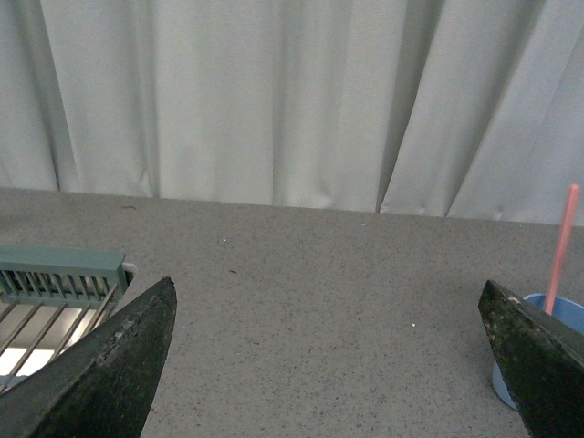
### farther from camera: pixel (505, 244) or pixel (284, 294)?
pixel (505, 244)

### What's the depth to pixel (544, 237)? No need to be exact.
about 629 mm

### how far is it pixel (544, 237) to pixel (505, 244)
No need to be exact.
about 85 mm

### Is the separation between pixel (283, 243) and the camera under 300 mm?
nope

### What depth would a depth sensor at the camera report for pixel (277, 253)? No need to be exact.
about 547 mm

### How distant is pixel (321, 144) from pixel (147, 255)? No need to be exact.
about 320 mm

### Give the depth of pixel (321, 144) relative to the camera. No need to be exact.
about 595 mm

